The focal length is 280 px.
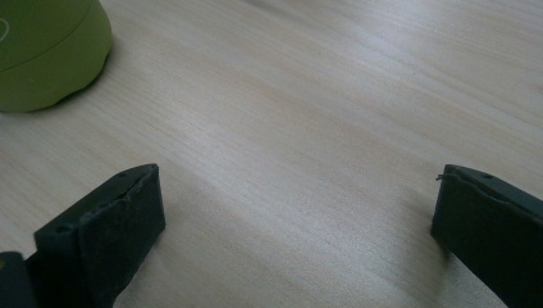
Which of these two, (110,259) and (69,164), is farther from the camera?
(69,164)

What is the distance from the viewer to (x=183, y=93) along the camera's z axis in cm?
12.4

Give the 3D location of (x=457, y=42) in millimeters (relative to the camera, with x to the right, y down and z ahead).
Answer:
(93, -55, 138)

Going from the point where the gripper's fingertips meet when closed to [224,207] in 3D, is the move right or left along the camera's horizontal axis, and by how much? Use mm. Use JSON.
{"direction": "left", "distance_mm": 26}

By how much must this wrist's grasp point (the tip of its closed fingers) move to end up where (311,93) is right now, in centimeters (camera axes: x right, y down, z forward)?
(0.9, -3.4, 1.2)

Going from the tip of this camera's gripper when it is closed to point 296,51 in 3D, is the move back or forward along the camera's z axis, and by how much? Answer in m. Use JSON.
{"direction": "forward", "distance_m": 0.023}

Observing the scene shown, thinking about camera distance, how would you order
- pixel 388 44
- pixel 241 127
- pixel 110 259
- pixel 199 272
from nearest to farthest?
pixel 110 259 < pixel 199 272 < pixel 241 127 < pixel 388 44

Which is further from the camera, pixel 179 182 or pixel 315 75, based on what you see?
pixel 315 75

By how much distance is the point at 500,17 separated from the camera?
146mm

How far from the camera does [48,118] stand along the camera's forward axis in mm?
118

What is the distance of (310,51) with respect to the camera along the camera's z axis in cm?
13.5

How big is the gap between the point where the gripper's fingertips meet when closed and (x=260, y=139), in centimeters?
1.8

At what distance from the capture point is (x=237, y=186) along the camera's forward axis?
0.104 m

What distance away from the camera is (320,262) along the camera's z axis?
0.304 ft

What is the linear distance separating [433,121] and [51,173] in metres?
0.155

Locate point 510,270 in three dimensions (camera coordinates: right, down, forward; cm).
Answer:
(5.2, 2.5, 6.0)

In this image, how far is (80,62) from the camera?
0.110 meters

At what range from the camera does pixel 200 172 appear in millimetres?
107

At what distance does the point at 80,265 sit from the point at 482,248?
0.089 meters

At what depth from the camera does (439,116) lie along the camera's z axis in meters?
0.119

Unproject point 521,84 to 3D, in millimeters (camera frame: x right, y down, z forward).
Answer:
(115, -32, 127)

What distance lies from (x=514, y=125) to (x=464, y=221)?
0.249 feet

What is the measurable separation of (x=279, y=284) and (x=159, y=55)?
11.5 centimetres

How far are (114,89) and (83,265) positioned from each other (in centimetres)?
9.4

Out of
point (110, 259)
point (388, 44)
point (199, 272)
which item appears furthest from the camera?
point (388, 44)

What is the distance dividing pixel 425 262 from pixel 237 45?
0.398 feet

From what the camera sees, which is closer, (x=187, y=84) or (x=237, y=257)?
(x=237, y=257)
